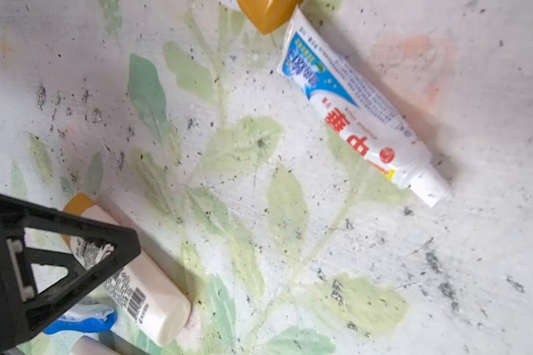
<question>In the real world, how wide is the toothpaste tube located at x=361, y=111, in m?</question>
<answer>0.026 m</answer>
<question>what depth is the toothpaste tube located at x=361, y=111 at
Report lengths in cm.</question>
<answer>17.6 cm</answer>
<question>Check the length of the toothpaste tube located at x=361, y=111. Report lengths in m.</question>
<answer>0.098 m</answer>
